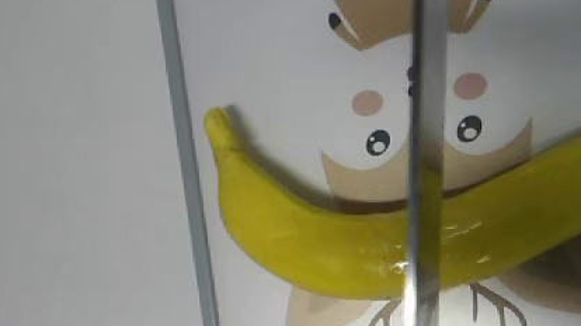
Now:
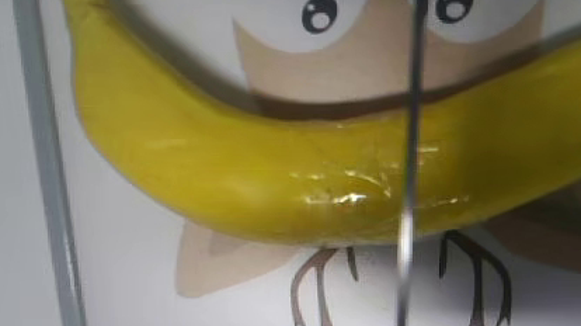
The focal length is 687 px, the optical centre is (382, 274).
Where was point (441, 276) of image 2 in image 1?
[474, 320]
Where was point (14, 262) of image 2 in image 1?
[175, 325]
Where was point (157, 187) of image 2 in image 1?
[274, 264]
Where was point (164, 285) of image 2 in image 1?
out of view
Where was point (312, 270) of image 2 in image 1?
[381, 320]
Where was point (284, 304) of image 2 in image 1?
out of view
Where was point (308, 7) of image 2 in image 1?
[370, 139]
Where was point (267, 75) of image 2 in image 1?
[344, 186]
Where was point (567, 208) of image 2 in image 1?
[563, 265]
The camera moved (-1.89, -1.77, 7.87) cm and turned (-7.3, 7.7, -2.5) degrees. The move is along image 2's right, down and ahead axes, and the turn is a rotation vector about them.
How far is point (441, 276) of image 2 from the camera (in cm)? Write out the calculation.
Match in image 1: (474, 320)
Lens distortion: small
With the camera's turn undone = (474, 320) rotated by (7.3, -7.7, 2.5) degrees = (381, 234)
Parallax in x = 381 - 441 = -60 px
Pixels from centre = 381 - 382 = -1 px
Depth = (focal length * move right - pixels from centre * move ahead) / parallax = (687 * (-1.89) - (-1) * 7.87) / (-60) = (-1298.43 - (-7.87)) / (-60) = -1290.56 / (-60) = 21.5 cm
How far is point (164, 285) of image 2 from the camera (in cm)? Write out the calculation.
Match in image 1: out of view, so can't triangulate
Estimated depth: about 21.8 cm
